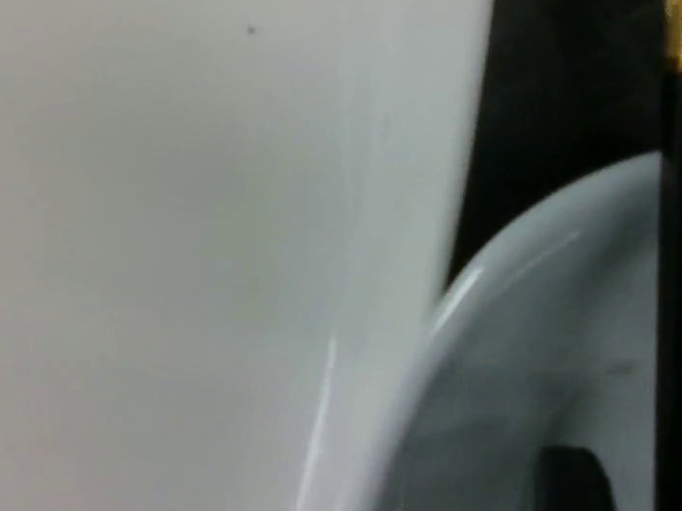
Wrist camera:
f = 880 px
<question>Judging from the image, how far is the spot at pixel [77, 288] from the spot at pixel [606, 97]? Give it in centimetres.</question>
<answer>Roughly 9 centimeters.</answer>
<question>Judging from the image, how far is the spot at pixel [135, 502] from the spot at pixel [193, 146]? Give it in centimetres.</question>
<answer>Roughly 6 centimeters.</answer>
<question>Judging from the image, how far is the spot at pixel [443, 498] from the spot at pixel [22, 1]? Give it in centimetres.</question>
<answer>Roughly 10 centimeters.</answer>
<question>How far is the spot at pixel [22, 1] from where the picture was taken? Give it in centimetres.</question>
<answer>Roughly 14 centimeters.</answer>
